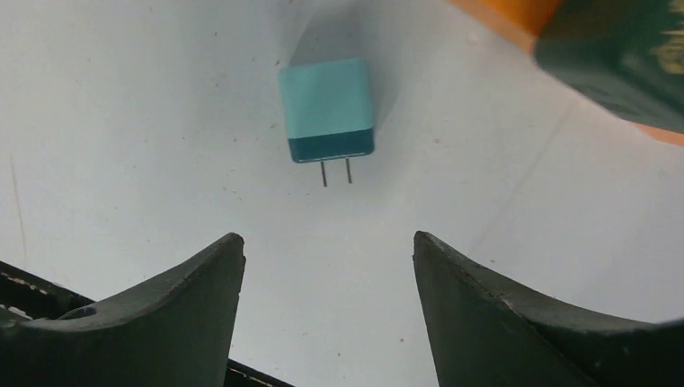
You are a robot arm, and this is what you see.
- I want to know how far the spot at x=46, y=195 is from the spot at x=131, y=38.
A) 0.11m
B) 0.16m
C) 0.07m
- A) 0.11m
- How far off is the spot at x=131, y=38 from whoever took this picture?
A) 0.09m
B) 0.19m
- B) 0.19m
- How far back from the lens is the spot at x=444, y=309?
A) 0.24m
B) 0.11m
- B) 0.11m
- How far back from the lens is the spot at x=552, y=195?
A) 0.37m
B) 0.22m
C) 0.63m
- B) 0.22m
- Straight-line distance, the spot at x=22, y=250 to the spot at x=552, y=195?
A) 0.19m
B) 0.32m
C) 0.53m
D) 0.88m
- B) 0.32m
